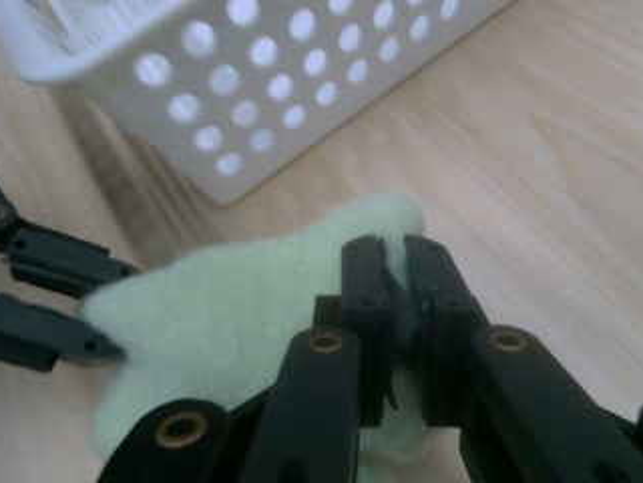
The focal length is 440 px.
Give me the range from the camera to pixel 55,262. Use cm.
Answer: 12.5 cm.
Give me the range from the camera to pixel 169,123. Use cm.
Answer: 13.5 cm.
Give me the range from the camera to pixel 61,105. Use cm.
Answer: 24.5 cm.
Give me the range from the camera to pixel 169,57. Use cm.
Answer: 11.8 cm.
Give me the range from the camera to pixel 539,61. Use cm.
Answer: 17.2 cm.
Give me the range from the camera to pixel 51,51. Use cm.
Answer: 11.5 cm.
